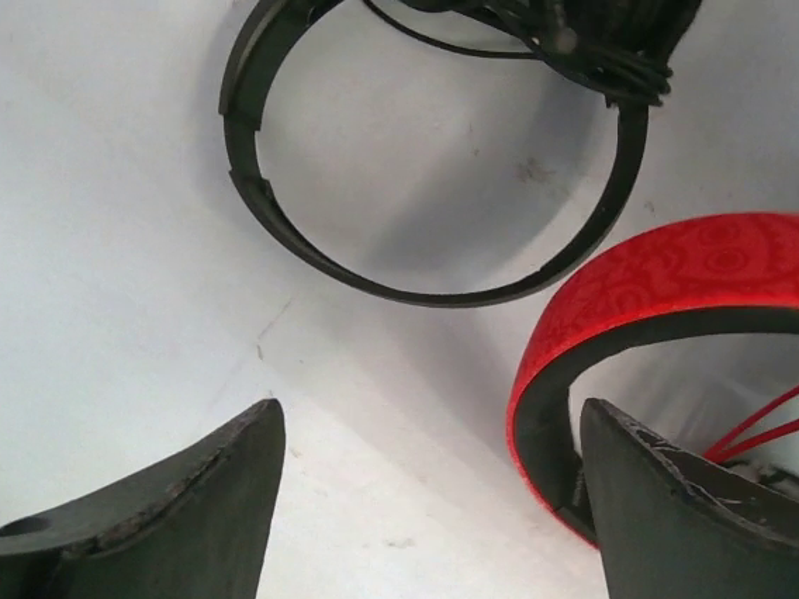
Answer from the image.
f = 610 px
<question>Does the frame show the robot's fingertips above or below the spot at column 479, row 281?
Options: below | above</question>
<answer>below</answer>
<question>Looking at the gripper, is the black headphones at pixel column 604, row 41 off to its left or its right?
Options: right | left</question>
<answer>right</answer>
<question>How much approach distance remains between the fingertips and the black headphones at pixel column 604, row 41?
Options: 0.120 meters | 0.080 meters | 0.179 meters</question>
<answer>0.120 meters</answer>
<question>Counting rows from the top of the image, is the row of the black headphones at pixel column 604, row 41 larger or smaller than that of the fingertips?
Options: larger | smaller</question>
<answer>smaller</answer>
